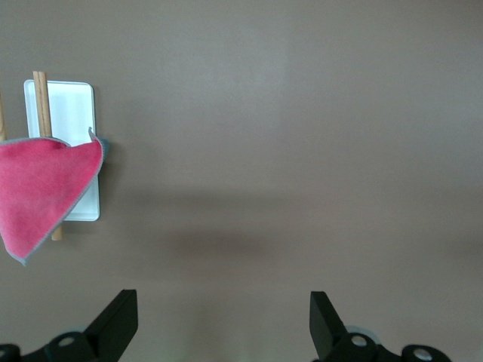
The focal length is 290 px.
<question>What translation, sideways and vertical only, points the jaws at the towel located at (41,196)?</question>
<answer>Translate 27.8 cm left and 2.3 cm up.</answer>
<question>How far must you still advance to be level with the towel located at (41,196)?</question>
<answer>Approximately 25.1 cm.</answer>
